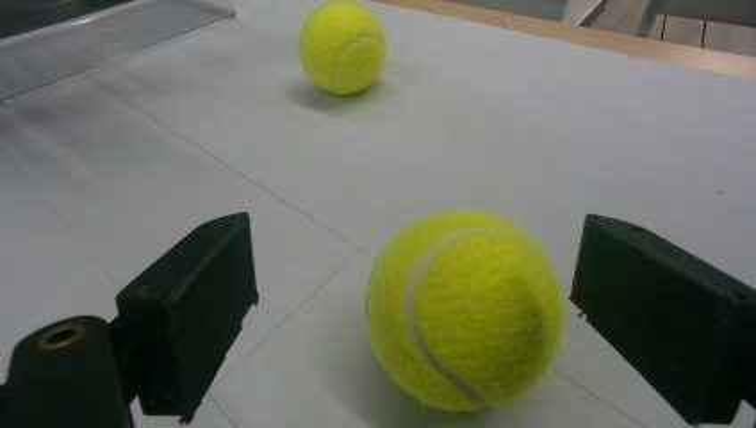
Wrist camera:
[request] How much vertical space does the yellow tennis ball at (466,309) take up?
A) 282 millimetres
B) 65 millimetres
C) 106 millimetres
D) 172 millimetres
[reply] B)
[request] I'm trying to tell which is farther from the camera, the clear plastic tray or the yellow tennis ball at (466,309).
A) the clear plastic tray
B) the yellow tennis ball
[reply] A)
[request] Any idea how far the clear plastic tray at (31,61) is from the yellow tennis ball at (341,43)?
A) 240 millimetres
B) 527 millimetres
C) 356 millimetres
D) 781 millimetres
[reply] C)
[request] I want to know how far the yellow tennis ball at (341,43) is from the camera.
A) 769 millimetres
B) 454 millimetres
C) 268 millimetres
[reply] C)
